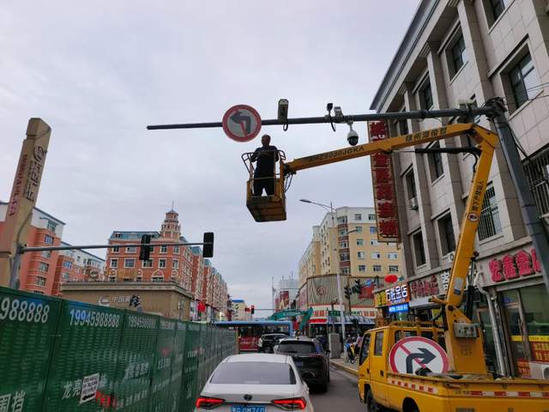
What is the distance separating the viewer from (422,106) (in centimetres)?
2100

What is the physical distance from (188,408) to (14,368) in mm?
6972

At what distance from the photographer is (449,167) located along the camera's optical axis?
17078 millimetres

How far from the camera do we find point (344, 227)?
78.9 meters

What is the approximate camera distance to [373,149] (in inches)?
337

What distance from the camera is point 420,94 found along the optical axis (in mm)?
21234

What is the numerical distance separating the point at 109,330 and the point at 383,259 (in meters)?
75.5

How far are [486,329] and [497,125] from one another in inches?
395

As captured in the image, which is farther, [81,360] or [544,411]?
[544,411]

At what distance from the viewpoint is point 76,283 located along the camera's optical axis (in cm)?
6316

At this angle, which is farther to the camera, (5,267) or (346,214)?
(346,214)

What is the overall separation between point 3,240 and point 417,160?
20.0 meters

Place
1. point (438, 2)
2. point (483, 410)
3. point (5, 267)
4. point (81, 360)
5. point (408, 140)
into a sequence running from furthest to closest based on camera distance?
point (438, 2) > point (5, 267) > point (408, 140) > point (483, 410) > point (81, 360)

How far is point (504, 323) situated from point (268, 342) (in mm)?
23254

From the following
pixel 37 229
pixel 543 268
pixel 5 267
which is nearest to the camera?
pixel 543 268

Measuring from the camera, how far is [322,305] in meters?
61.1

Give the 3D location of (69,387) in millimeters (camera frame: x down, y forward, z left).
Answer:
(1763, 3518, 1996)

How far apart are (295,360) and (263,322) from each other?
27.4m

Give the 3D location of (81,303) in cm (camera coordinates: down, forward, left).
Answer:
(97, 361, 193)

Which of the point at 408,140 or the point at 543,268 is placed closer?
the point at 543,268

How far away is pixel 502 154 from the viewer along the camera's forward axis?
13.6 m

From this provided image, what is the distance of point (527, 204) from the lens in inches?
276

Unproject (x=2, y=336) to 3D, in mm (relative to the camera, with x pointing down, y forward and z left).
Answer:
(945, 2633, 1981)
